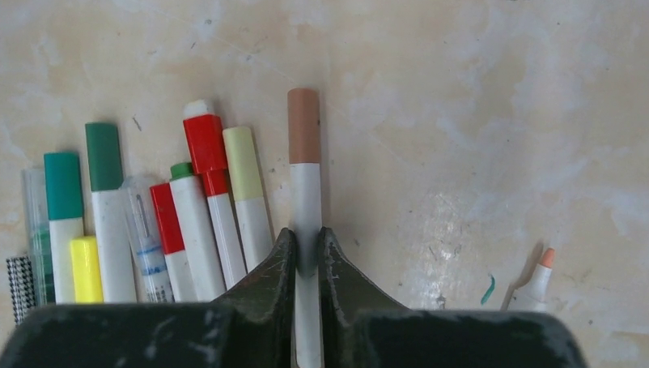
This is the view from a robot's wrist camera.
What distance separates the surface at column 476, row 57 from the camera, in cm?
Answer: About 14.4 cm from the camera.
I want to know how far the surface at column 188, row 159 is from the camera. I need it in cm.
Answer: 15.7 cm or so.
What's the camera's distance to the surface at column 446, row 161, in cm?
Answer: 14.7 cm from the camera.
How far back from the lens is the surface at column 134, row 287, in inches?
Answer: I'd say 6.2 in.
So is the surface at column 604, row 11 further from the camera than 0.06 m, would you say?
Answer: yes
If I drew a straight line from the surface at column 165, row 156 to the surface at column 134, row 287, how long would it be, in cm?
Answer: It's about 6.2 cm.
